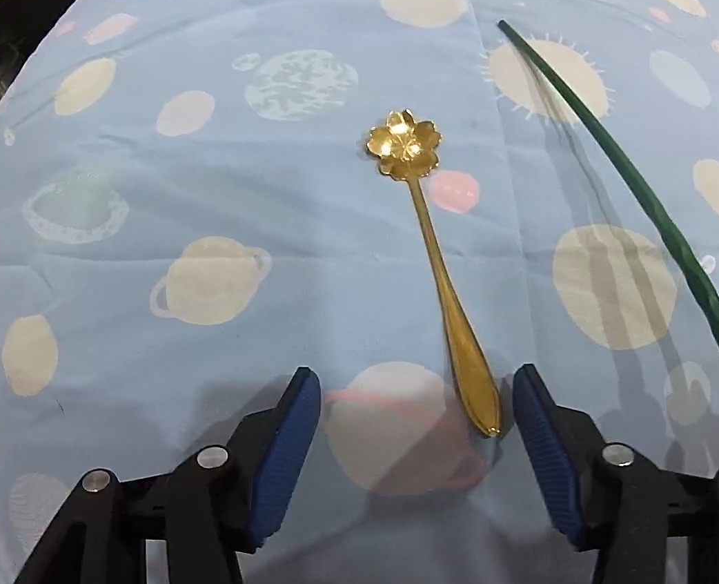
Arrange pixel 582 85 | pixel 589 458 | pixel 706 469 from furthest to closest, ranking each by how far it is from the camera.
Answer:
pixel 582 85, pixel 706 469, pixel 589 458

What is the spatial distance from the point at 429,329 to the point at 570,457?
67 millimetres

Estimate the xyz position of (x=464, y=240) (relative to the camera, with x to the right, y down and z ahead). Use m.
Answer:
(0.036, -0.018, 0.144)

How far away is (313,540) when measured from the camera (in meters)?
0.111

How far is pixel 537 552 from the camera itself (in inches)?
4.14

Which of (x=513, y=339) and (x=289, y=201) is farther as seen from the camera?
(x=289, y=201)

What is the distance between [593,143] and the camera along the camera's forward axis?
158 millimetres

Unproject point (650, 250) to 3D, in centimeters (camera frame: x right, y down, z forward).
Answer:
(11.4, -1.5, 13.9)

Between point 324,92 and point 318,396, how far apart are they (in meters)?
0.129

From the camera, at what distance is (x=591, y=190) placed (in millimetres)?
149

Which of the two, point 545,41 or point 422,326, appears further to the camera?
point 545,41

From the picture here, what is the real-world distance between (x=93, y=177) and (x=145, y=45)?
0.098 m

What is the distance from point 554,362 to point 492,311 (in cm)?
2.7

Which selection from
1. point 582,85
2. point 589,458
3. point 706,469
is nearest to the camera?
point 589,458

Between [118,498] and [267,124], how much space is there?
5.87 inches

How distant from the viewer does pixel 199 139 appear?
0.166 m

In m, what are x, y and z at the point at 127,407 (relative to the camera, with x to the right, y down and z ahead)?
(-0.080, 0.040, 0.127)

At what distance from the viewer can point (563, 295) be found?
0.135 m

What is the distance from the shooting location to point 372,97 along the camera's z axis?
170 millimetres

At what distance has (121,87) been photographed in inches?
7.26

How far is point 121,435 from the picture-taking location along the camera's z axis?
12.3 centimetres

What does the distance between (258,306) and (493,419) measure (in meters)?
0.083

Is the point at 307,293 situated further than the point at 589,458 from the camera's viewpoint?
Yes
